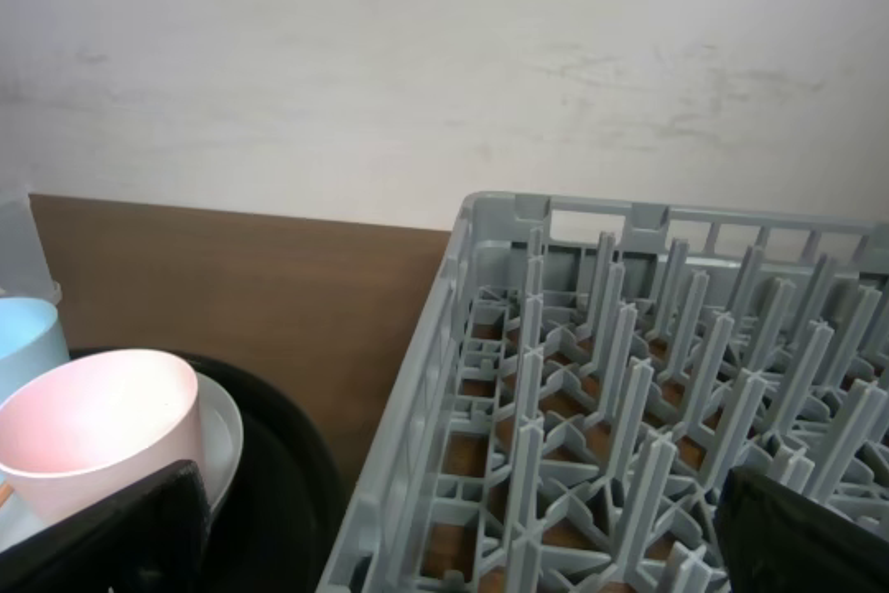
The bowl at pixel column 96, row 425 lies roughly 24.2 cm from the fingertips.
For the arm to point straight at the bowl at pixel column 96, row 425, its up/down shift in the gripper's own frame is 9.4 cm down.
